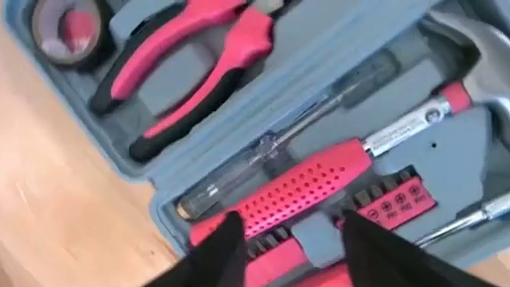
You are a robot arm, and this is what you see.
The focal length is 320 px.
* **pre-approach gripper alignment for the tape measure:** 12.7 cm to the left; 7.7 cm up
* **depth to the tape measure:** 18.5 cm
